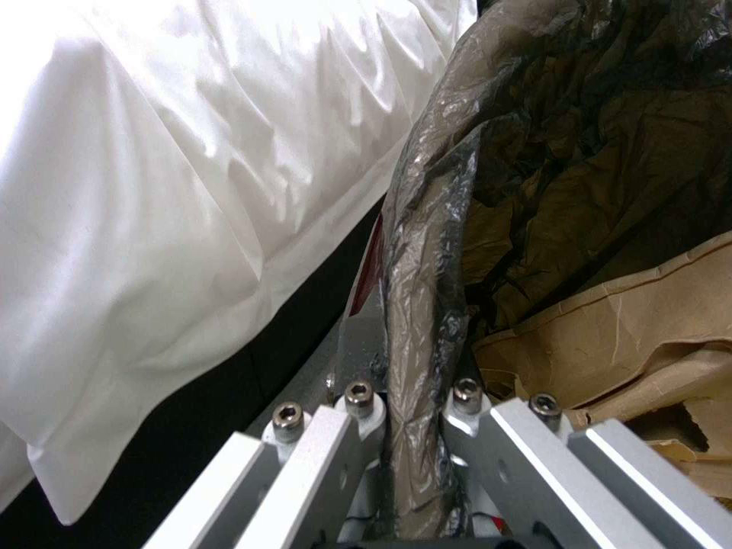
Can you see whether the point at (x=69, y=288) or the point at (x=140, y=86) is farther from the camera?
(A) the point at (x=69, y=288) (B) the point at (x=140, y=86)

B

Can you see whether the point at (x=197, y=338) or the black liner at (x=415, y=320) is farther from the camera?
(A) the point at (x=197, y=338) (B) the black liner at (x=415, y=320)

A

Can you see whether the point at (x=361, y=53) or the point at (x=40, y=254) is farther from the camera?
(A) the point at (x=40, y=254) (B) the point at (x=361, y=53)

B

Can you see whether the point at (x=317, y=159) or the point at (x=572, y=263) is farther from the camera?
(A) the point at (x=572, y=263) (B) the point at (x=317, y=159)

B

